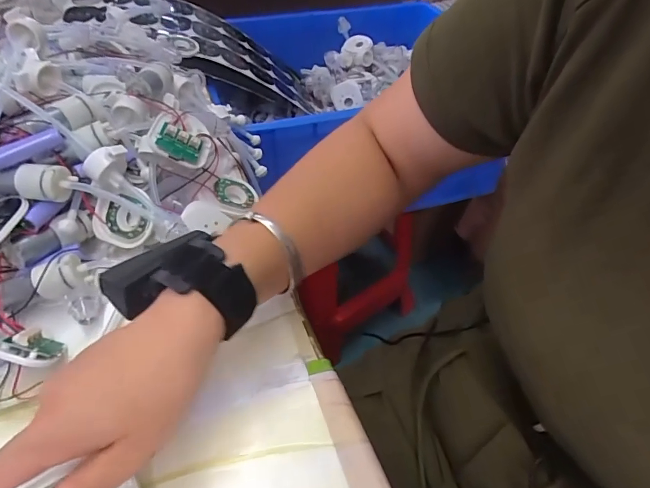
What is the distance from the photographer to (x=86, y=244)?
1.151 ft

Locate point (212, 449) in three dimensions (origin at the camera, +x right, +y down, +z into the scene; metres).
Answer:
(-0.068, 0.123, 0.253)

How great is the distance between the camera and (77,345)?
30.5 centimetres

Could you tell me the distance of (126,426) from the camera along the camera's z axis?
0.190 m

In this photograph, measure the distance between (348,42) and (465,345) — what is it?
648 mm

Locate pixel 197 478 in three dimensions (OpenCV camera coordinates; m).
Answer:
(-0.073, 0.134, 0.241)

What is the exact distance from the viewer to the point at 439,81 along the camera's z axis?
0.253 metres

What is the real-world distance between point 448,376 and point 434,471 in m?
0.081

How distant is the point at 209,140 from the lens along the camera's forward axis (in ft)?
1.237

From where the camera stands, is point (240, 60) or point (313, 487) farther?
point (240, 60)

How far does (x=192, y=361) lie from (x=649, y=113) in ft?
0.758

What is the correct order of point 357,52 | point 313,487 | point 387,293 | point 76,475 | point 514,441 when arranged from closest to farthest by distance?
point 76,475, point 313,487, point 514,441, point 357,52, point 387,293

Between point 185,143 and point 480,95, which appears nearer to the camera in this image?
point 480,95

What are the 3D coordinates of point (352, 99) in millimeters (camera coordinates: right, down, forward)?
(45, -246, 721)

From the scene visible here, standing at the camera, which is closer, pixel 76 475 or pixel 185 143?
pixel 76 475

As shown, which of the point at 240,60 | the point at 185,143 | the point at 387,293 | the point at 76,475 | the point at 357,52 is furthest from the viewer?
the point at 387,293

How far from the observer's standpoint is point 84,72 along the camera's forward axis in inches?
16.35

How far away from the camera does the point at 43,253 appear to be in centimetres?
32.0

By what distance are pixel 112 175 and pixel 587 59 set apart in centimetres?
30.6

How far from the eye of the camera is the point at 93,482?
18.5 centimetres

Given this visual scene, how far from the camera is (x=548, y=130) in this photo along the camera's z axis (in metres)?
0.206

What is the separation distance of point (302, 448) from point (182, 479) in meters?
0.070

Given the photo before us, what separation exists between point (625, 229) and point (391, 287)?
91.5 centimetres
